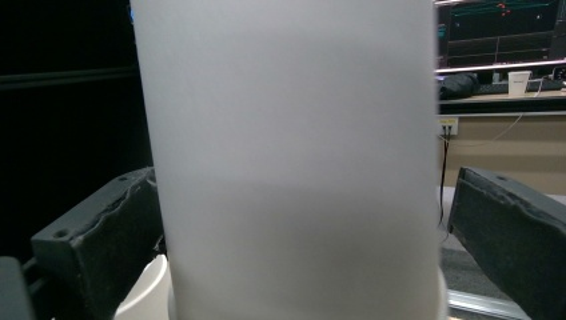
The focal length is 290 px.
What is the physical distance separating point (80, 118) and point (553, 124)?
5.812 ft

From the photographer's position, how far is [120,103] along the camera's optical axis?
1.10 m

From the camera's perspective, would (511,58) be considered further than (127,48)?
Yes

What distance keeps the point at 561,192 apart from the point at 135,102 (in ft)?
5.93

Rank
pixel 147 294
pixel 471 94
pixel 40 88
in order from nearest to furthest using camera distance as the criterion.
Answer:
pixel 147 294, pixel 40 88, pixel 471 94

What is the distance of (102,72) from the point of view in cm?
102.2

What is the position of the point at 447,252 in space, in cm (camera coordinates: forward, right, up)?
(144.0, 83.3, -46.2)

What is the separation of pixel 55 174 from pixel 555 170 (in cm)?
188.7

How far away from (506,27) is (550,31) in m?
0.18

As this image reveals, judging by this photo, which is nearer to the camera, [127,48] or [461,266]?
[127,48]

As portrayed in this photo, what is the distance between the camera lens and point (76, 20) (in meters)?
0.96

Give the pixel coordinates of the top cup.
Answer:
(287, 160)

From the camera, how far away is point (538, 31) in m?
1.35

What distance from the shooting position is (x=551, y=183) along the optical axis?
121.8 cm

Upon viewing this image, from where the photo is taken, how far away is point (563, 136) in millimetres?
1145

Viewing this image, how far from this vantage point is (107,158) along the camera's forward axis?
3.541ft

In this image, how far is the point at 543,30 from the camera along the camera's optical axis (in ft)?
4.40

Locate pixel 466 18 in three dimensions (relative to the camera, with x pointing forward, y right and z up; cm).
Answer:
(139.6, 90.0, 69.4)
